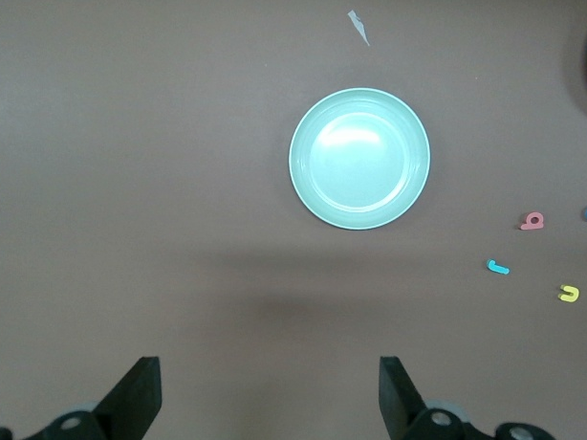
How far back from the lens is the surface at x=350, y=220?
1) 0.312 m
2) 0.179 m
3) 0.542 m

3

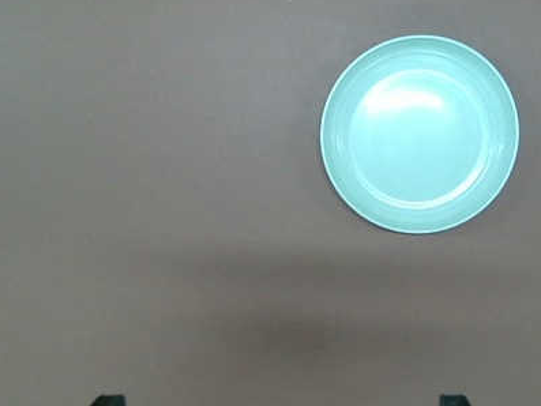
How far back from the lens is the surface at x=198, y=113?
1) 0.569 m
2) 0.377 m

1

